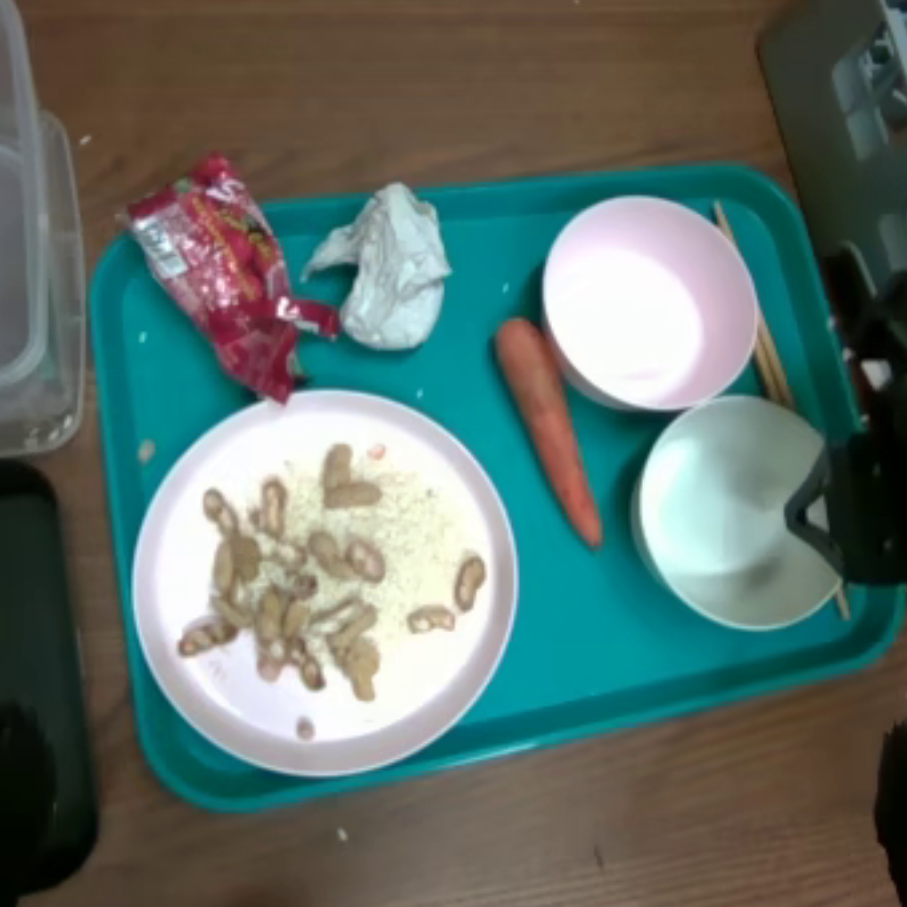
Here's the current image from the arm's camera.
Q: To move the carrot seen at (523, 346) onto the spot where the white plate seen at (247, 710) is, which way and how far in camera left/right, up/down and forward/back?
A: left 136 mm, down 181 mm and back 40 mm
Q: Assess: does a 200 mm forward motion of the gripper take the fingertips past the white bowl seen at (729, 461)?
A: nope
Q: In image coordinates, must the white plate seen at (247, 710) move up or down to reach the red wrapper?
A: up
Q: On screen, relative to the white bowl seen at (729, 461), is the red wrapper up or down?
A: up
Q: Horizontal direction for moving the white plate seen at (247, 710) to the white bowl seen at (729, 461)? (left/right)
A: right
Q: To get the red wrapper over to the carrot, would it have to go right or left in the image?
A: right
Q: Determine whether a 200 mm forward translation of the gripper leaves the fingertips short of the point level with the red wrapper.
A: yep
